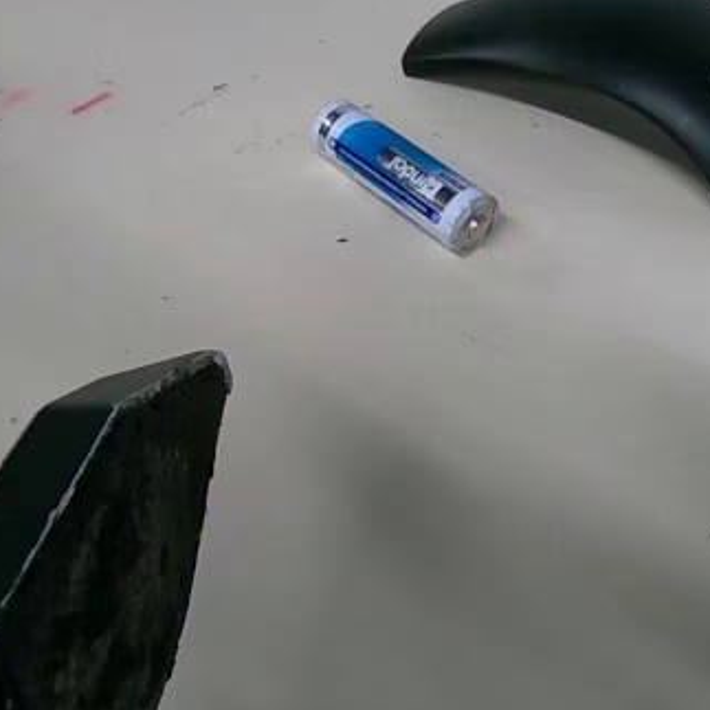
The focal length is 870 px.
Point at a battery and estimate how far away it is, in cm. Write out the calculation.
Pixel: (390, 165)
Edges: (386, 201), (420, 150)
Apparent span = sqrt((420 - 386)^2 + (201 - 150)^2) = 61 px
Physical span: about 1.4 cm
Distance from the camera = focal length * physical span / apparent span = 870 * 1.4 / 61 = 20.0 cm
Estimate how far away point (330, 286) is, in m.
0.170
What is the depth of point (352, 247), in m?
0.179
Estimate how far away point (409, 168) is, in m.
0.185
